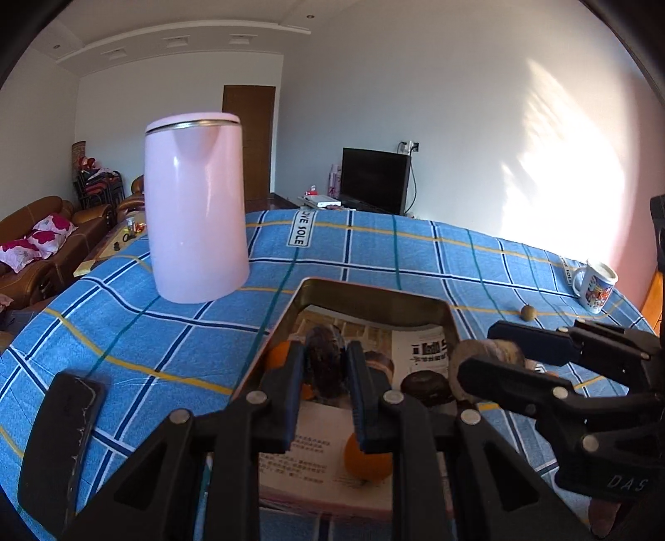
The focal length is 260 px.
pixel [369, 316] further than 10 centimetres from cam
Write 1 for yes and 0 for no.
1
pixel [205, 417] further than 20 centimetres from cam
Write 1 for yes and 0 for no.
0
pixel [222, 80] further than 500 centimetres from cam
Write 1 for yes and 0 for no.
0
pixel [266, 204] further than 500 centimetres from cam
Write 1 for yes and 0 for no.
0
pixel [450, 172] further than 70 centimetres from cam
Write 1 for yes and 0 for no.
1
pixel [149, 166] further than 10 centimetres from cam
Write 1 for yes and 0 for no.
1
